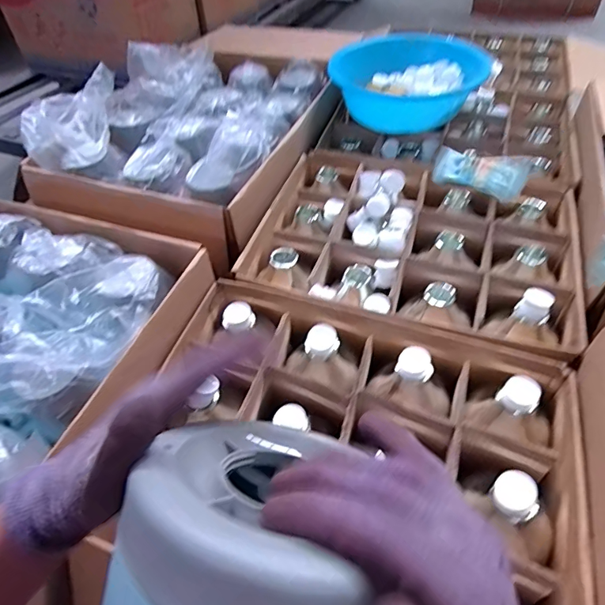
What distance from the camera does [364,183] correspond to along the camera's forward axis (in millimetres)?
996

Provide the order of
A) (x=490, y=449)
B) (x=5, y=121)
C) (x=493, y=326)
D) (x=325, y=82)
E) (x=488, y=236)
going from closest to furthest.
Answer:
(x=490, y=449) < (x=493, y=326) < (x=488, y=236) < (x=325, y=82) < (x=5, y=121)

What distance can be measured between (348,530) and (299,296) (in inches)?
24.96

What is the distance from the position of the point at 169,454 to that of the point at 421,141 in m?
1.060

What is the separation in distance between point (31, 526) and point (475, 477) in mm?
540

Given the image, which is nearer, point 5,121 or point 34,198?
point 34,198

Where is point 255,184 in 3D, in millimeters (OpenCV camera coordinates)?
(-94, -239, 904)

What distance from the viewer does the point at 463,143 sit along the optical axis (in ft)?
3.599

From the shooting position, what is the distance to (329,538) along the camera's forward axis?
168 millimetres

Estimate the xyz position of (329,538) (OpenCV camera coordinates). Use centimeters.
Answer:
(1.0, 8.9, 16.8)

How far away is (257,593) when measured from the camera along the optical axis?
6.16 inches

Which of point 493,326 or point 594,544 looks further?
point 493,326

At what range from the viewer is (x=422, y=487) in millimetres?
196

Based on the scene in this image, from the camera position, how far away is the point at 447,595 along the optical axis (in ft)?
0.506

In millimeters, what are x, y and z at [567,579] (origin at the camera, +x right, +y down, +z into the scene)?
(304, 318, 514)

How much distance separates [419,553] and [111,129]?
114.6cm

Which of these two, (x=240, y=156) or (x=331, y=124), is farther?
(x=331, y=124)

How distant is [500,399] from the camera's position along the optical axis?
2.082 feet

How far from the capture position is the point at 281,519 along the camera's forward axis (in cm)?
18.2

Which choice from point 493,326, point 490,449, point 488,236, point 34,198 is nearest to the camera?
point 490,449

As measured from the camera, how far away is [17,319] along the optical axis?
27.04 inches

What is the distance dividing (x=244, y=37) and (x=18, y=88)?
949mm

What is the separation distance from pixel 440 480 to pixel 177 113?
109.8 centimetres
